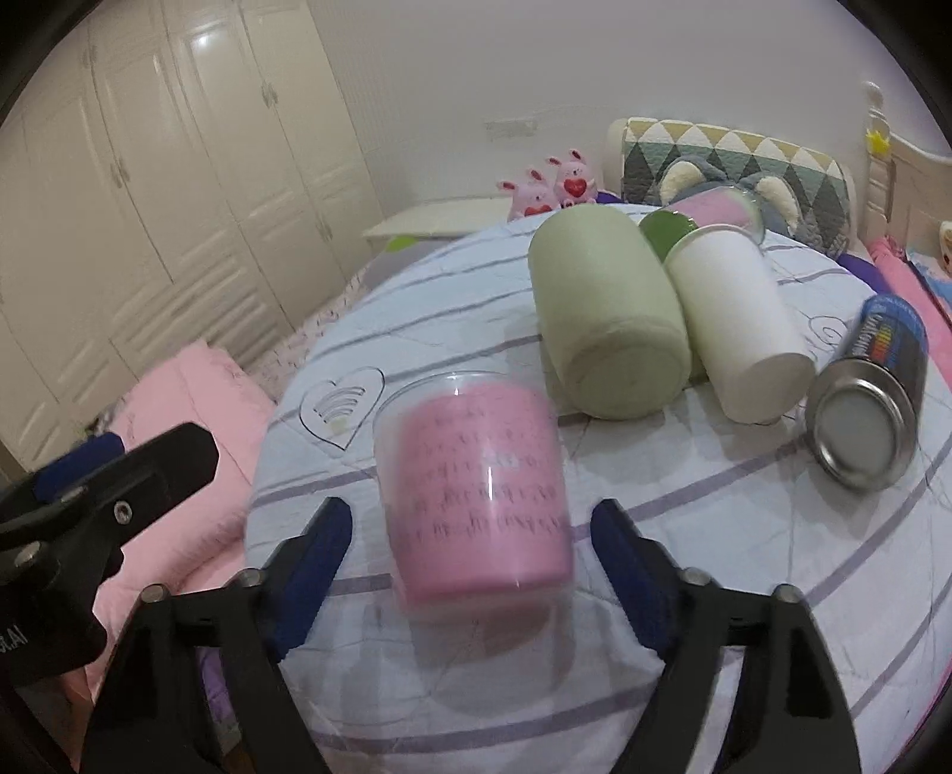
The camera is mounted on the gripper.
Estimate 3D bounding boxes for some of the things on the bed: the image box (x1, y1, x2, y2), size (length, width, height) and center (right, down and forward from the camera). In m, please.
- pink plastic cup: [374, 372, 573, 616], [0.066, 0.059, 0.060], [0.001, 0.043, 0.116] m

